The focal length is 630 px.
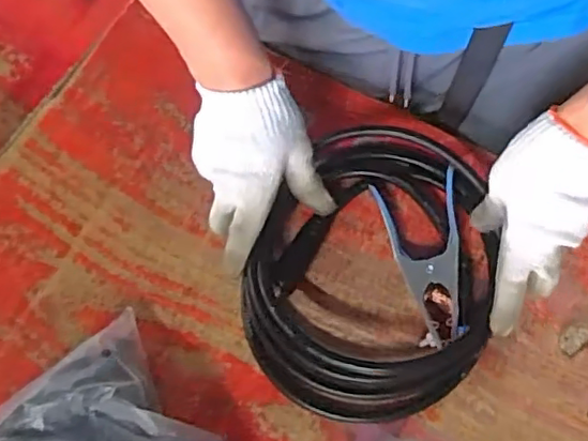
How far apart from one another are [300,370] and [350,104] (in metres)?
0.256

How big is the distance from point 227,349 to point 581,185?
0.319 meters

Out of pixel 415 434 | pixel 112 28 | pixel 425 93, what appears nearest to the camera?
pixel 415 434

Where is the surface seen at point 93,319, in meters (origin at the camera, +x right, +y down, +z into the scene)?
(-0.168, 0.084, 0.578)

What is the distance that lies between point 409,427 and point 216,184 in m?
0.257

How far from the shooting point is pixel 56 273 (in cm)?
60.3

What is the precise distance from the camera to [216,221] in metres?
0.551

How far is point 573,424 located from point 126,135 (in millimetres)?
481

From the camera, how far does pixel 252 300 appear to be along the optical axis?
1.799 ft

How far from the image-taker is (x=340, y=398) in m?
0.531

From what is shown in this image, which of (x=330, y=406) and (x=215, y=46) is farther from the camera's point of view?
(x=330, y=406)

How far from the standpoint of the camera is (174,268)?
1.919 feet

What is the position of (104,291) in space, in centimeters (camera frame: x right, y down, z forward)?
(-16.3, 6.2, 59.0)

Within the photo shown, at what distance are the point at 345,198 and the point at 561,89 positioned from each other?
21.4 centimetres

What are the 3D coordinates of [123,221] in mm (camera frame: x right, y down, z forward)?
(-151, -1, 605)

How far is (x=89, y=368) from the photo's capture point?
51.8 centimetres

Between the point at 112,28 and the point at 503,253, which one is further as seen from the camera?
the point at 112,28

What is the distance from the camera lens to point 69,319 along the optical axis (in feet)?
1.904

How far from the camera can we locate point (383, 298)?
54.9 cm

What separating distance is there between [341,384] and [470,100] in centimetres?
26.5

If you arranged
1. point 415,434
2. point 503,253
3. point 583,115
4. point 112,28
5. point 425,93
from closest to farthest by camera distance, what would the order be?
point 583,115
point 503,253
point 415,434
point 425,93
point 112,28

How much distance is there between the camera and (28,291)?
0.592 m
